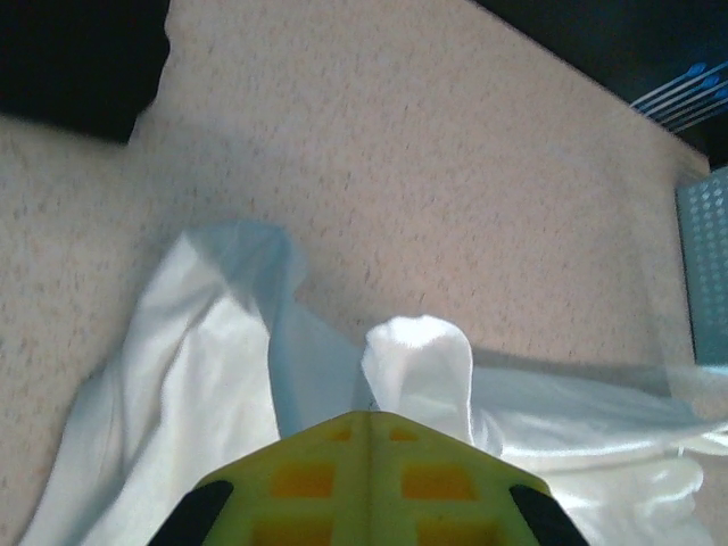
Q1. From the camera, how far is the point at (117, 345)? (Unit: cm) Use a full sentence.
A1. Along the camera's viewing axis, the point at (117, 345) is 25.7 centimeters out.

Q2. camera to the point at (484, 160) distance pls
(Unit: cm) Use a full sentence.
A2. The depth of the point at (484, 160) is 45.3 centimeters.

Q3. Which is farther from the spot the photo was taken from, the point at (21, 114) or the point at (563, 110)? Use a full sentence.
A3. As for the point at (21, 114) and the point at (563, 110), the farther away is the point at (563, 110).

